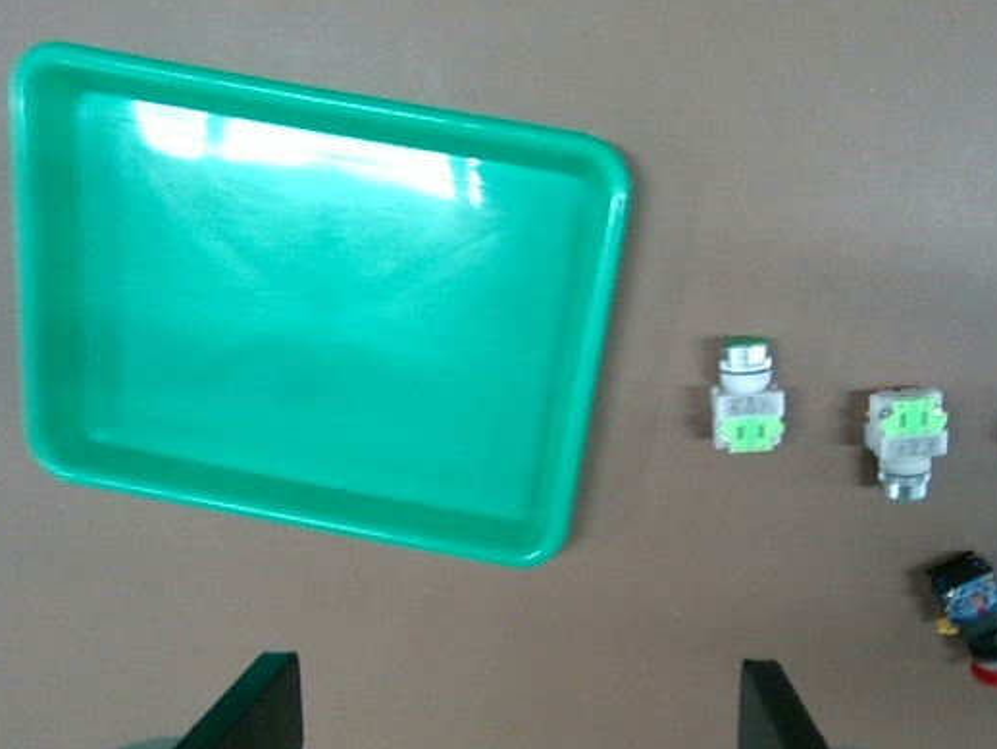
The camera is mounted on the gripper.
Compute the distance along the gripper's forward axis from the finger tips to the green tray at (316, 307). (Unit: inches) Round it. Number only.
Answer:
11
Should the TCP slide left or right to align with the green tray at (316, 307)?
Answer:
left
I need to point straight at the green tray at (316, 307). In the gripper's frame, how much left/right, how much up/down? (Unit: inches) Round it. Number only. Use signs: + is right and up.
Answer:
[-6, 4]
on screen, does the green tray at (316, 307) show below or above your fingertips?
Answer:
above
